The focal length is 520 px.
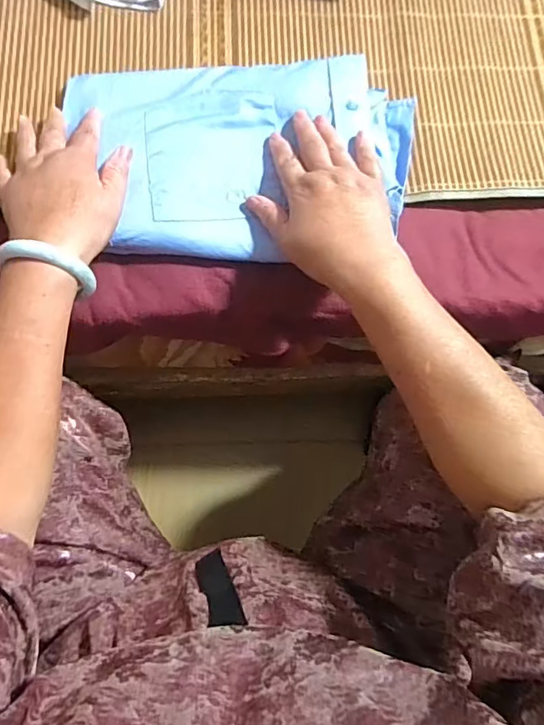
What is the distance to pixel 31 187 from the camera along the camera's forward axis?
40.2 centimetres

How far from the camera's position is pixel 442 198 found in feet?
1.654

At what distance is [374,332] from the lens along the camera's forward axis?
1.308 feet

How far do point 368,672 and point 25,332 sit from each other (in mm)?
318

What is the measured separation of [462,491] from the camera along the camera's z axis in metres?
0.380

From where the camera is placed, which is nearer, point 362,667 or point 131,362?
point 362,667

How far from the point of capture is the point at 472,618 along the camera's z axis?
319 millimetres

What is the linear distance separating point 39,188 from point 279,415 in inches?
22.20

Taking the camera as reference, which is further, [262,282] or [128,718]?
[262,282]

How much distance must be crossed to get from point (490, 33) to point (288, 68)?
23.9 cm

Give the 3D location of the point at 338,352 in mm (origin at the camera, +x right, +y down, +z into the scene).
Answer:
(79, -12, 619)

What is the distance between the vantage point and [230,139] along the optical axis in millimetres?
477

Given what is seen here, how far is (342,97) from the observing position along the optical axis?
1.605 feet

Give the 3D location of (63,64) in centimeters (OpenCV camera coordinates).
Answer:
(-21.1, -30.1, 51.8)

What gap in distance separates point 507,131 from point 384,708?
52.0 centimetres

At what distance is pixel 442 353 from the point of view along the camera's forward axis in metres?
0.377

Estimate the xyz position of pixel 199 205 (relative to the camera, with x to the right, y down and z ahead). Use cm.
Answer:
(-6.5, -13.9, 45.8)

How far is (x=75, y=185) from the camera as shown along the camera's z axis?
40.2cm

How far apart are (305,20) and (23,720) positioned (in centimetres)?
64.5

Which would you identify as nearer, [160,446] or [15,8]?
[15,8]

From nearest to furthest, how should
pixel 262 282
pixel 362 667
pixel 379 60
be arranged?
pixel 362 667, pixel 262 282, pixel 379 60

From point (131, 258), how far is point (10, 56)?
0.851ft

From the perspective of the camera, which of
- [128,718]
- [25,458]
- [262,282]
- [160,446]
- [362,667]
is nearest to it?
[128,718]
